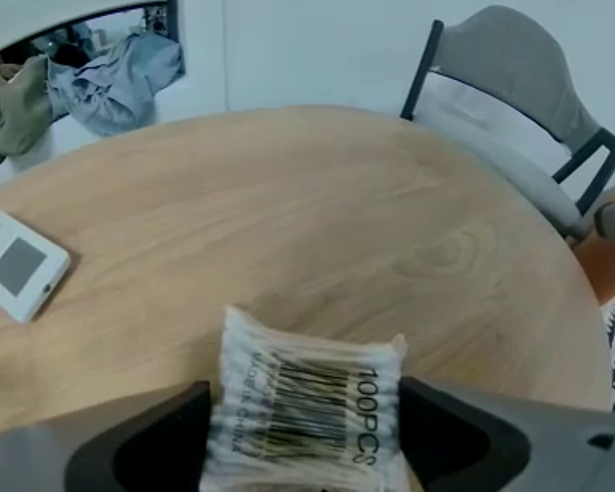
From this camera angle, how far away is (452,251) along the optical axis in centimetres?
17.7

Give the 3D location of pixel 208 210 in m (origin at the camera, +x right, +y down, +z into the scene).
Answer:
(-0.072, -0.027, 0.168)

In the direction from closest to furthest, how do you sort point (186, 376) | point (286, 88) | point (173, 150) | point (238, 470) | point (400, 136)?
1. point (238, 470)
2. point (186, 376)
3. point (173, 150)
4. point (400, 136)
5. point (286, 88)

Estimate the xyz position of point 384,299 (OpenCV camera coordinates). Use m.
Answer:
(0.047, 0.032, 0.140)

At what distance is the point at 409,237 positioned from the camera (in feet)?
0.587

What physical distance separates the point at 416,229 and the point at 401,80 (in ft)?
2.979

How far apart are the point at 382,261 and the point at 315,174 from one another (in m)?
0.102

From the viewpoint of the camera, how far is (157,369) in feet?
0.315

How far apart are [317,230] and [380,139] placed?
194 mm

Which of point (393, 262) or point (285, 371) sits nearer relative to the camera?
point (285, 371)

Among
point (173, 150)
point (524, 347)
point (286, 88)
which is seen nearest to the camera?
point (524, 347)

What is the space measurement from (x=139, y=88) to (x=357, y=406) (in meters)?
0.719

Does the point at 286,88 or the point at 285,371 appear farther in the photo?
the point at 286,88

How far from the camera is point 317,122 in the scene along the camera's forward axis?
29.2 centimetres

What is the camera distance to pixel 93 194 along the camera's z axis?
0.164m

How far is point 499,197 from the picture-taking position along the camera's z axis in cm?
25.5

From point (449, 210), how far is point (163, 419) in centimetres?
25.6

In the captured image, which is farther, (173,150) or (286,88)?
(286,88)

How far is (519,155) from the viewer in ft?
1.378

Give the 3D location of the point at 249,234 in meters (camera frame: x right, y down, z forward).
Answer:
(-0.038, -0.008, 0.158)

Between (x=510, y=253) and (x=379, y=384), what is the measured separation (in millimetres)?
199

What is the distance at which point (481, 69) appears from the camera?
1.644 ft

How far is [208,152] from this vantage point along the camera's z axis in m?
0.217
